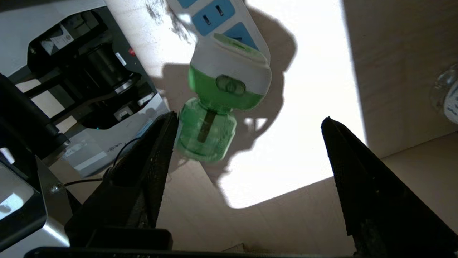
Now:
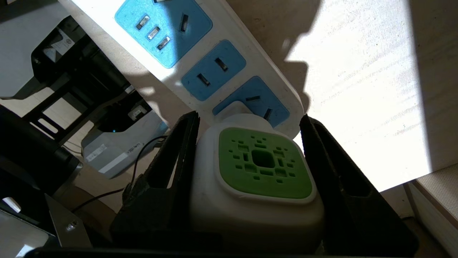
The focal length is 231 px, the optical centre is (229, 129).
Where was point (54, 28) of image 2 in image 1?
[57, 24]
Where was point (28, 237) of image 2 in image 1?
[17, 187]
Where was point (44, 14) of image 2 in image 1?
[50, 9]
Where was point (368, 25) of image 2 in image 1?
[319, 35]
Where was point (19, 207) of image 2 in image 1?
[13, 159]
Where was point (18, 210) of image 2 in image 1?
[11, 162]
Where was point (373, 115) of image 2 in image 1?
[323, 106]
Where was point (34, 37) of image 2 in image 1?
[35, 29]
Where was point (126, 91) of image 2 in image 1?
[116, 90]
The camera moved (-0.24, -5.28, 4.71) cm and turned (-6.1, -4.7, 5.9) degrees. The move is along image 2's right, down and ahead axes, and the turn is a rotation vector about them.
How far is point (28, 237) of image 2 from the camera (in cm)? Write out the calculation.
Same point in image 1: (17, 187)
Lens distortion: small
Corrected for the turn = (17, 187) rotated by (6.1, 4.7, -5.9) degrees = (59, 177)
Parallax in y = 177 - 237 = -60 px
Pixels from centre = 177 - 129 = 48 px
Depth = (focal length * move down - pixels from centre * move ahead) / parallax = (231 * (-5.28) - 48 * 4.71) / (-60) = (-1219.68 - 226.08) / (-60) = -1445.76 / (-60) = 24.1 cm
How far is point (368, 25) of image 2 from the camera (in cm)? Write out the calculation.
Same point in image 1: (319, 35)
Lens distortion: small
Corrected for the turn = (319, 35) rotated by (6.1, 4.7, -5.9) degrees = (335, -10)
Parallax in y = -10 - 25 = -35 px
Pixels from centre = -10 - 129 = -139 px
Depth = (focal length * move down - pixels from centre * move ahead) / parallax = (231 * (-5.28) - (-139) * 4.71) / (-35) = (-1219.68 - (-654.69)) / (-35) = -564.99 / (-35) = 16.1 cm
